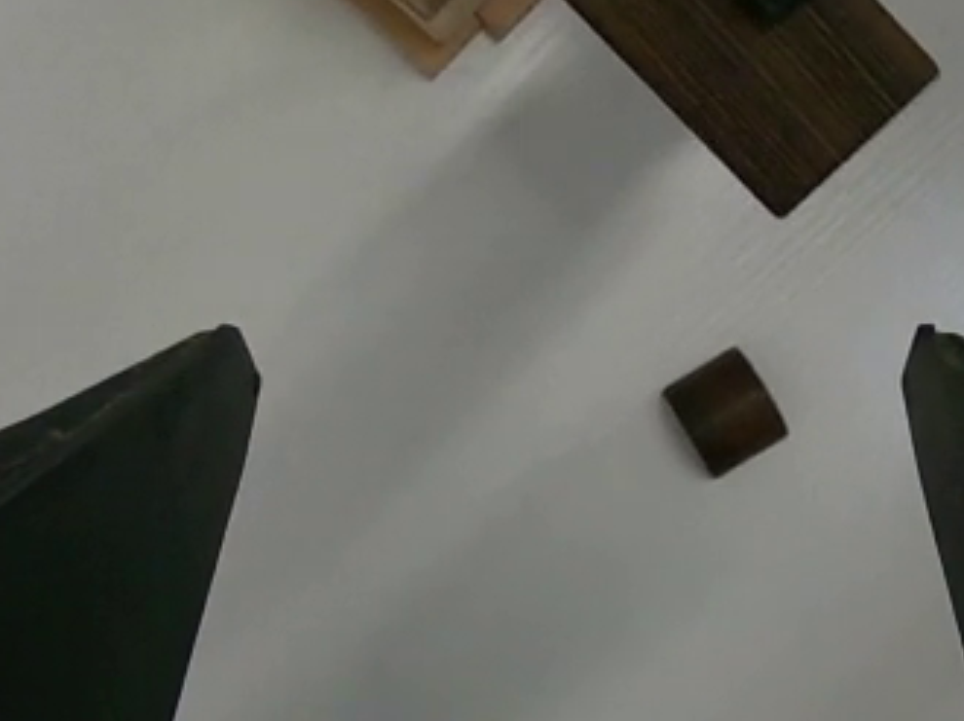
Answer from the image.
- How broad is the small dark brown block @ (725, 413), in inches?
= 1.1
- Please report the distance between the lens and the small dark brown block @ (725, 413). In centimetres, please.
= 36.9
